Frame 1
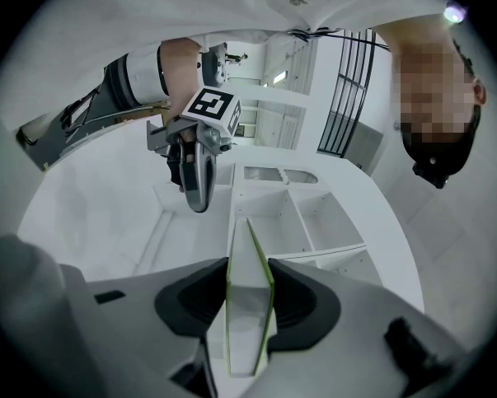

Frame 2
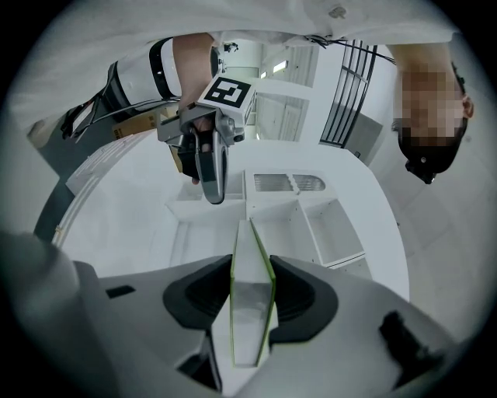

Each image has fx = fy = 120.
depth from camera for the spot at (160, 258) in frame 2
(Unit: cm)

51.5 cm

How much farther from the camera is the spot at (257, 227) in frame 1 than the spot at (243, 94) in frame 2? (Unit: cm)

65.4 cm

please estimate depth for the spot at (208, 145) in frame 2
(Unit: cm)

15.1 cm

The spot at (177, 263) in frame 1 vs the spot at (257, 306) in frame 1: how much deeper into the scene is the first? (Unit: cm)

47.9 cm

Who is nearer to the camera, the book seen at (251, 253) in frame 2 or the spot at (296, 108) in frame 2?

the book seen at (251, 253) in frame 2

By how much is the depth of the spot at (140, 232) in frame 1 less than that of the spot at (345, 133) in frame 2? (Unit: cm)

153.3 cm

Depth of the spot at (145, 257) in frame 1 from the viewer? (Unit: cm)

51.8 cm

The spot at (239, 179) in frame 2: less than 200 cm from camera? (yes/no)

yes

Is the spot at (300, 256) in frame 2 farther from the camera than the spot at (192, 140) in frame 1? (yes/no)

yes

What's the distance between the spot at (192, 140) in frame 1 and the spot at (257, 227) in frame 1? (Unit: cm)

67.8 cm

